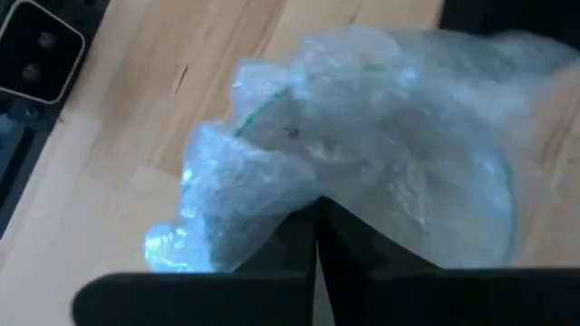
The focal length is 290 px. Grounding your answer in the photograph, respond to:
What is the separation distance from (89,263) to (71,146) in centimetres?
6.9

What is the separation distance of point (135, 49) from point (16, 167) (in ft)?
0.313

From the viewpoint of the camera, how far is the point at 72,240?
170 mm

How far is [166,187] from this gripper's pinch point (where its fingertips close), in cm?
10.9

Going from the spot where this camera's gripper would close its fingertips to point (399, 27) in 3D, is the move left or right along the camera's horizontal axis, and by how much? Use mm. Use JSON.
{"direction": "right", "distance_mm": 62}

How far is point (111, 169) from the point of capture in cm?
17.3

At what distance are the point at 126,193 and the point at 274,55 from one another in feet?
0.404

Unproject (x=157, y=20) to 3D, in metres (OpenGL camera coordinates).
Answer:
(-0.081, 0.088, -0.178)

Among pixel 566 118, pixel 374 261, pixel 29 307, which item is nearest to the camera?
pixel 374 261

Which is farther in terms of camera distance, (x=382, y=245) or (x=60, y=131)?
(x=60, y=131)

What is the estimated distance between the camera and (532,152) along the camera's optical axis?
20.4cm

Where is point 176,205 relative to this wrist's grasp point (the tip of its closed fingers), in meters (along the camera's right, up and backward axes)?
(-0.079, -0.006, -0.068)

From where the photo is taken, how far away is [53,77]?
0.521 ft

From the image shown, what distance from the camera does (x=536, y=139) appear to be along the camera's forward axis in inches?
8.09

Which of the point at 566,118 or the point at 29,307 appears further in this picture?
the point at 566,118

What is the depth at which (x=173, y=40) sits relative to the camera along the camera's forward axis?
179mm

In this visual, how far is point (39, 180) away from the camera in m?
0.168

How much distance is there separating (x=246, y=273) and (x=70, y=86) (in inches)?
7.55

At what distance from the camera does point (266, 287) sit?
3.4 cm

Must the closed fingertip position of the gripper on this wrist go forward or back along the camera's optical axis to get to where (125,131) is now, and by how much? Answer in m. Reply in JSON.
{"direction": "forward", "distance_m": 0.066}

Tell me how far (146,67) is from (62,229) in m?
0.107

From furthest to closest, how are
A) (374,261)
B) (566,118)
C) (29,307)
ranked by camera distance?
(566,118)
(29,307)
(374,261)

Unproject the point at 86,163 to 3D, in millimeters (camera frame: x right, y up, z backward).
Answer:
(-120, 1, -172)

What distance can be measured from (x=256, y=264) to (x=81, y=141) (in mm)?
165

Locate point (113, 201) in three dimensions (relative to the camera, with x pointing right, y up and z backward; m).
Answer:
(-0.104, -0.022, -0.173)

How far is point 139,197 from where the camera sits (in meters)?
0.175
